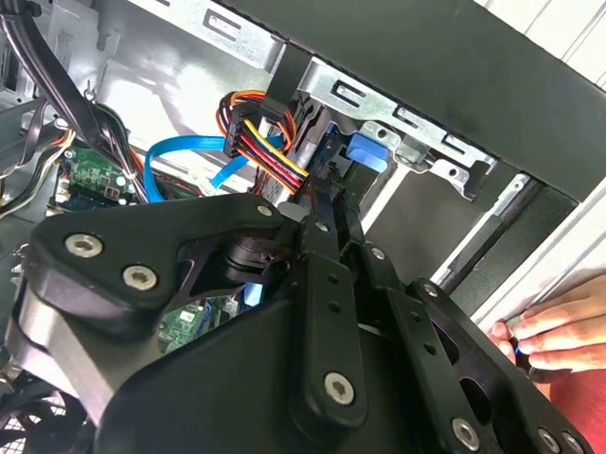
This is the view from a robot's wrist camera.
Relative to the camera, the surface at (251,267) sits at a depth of 0.117 m.
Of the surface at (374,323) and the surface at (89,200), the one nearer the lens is the surface at (374,323).
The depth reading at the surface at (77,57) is 0.221 m.
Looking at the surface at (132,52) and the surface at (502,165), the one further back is the surface at (132,52).
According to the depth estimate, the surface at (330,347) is 0.073 m from the camera.
